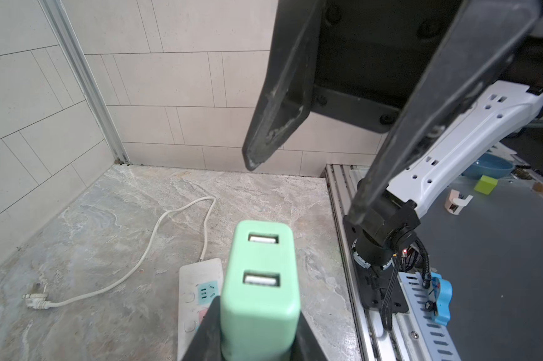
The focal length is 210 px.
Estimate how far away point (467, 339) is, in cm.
31.7
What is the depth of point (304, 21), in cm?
9.7
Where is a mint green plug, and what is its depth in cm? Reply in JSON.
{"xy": [261, 290], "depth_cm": 6.7}
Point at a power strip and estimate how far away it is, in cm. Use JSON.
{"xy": [201, 276], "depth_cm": 37.3}
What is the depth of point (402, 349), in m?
0.309
